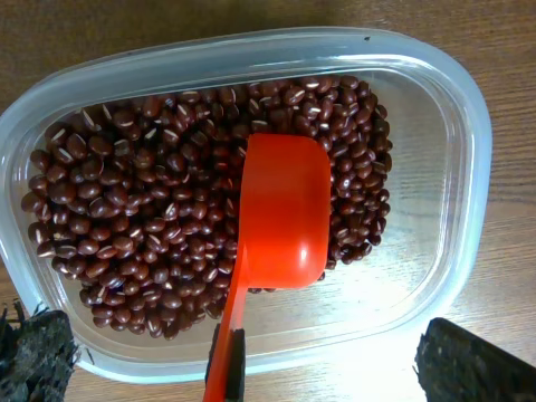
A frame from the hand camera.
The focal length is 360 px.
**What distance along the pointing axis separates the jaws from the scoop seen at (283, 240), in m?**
Roughly 0.032 m.

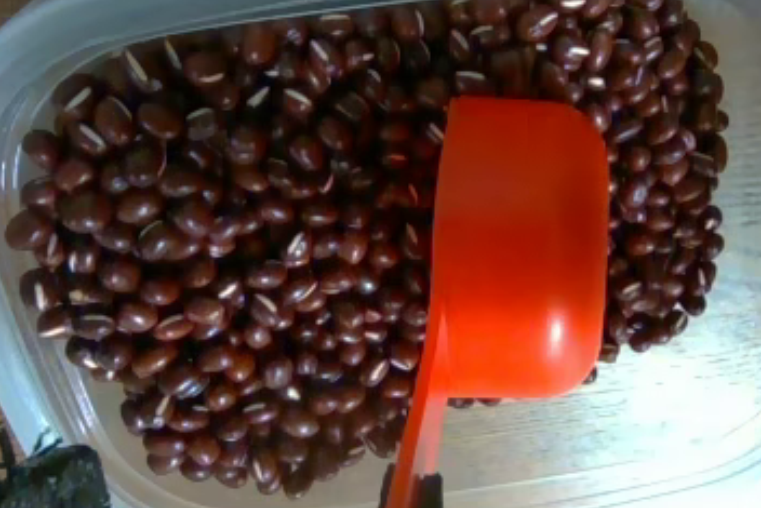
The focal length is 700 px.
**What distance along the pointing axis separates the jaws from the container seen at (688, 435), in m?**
Roughly 0.110 m.

